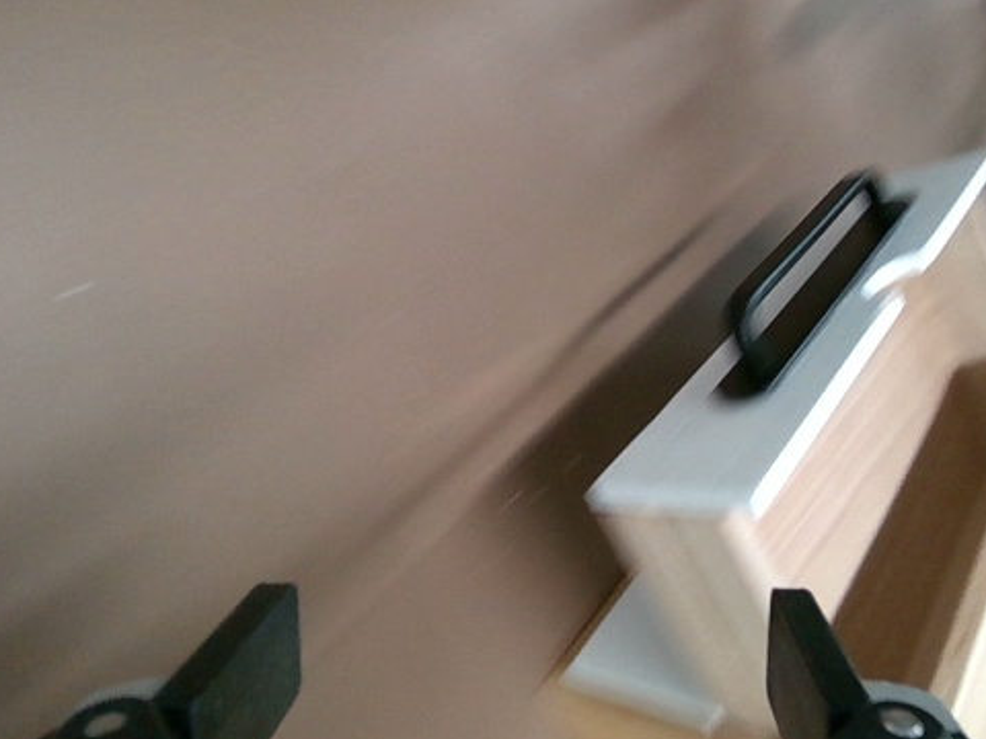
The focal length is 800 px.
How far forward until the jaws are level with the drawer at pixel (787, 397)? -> 7in
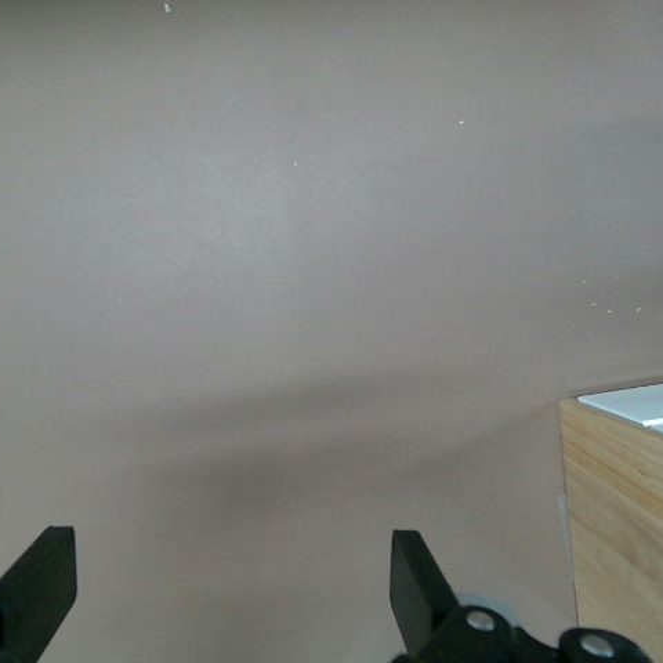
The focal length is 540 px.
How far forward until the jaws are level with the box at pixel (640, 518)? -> 11in
